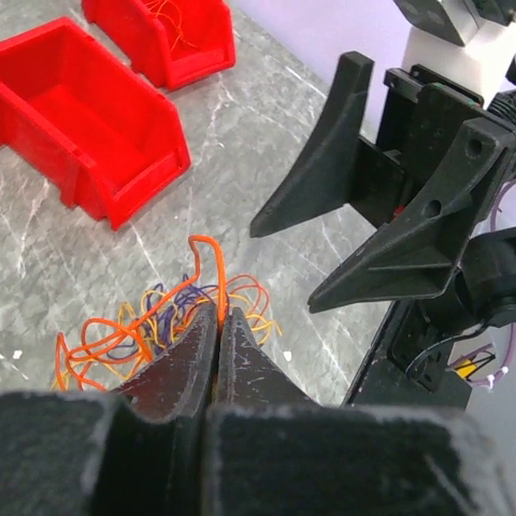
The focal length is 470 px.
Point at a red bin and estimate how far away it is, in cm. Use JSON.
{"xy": [79, 115], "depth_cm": 49.4}
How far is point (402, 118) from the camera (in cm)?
26.9
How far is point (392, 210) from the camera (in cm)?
28.8
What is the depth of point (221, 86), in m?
0.614
